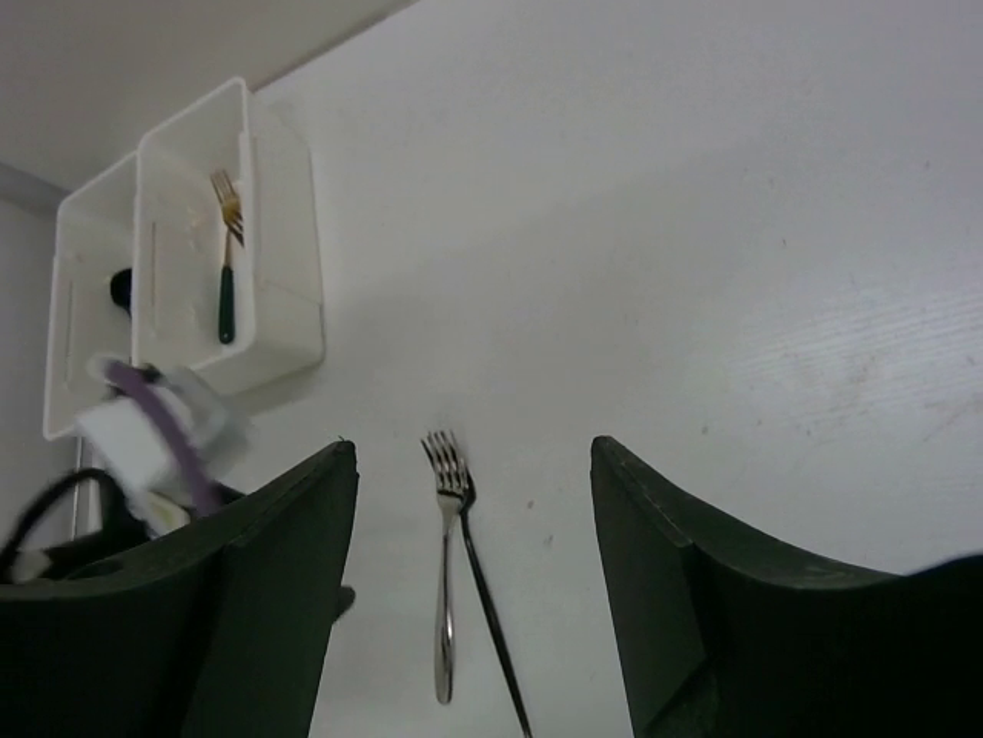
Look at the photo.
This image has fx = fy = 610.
Left of the end effector or right of it, where's the silver fork seen at [446, 457]?
I'm going with left.
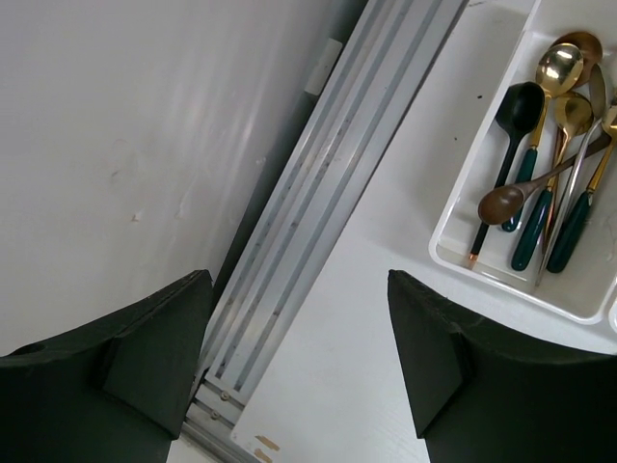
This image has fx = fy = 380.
Left of the end effector or right of it, where's the gold spoon seen at [560, 67]?
I'm going with right.
